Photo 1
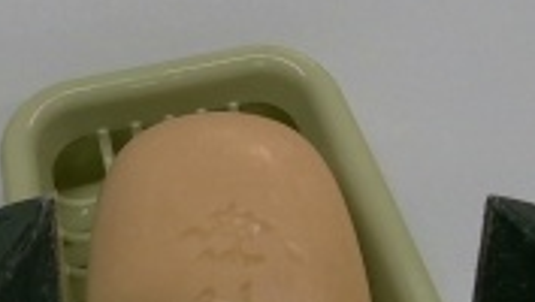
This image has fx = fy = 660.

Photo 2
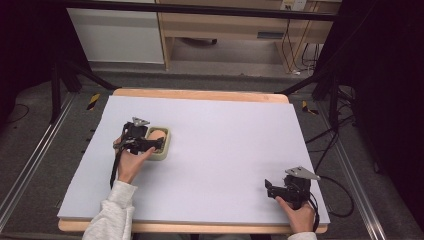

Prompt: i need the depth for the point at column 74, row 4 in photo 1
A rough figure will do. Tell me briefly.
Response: Around 22 centimeters.

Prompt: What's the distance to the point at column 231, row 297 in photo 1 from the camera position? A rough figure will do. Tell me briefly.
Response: Approximately 12 centimeters.

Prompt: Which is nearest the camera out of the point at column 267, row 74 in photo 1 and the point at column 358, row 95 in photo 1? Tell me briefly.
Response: Going with the point at column 267, row 74 in photo 1.

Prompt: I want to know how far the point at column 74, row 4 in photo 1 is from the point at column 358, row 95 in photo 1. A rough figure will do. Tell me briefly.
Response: About 10 centimeters.

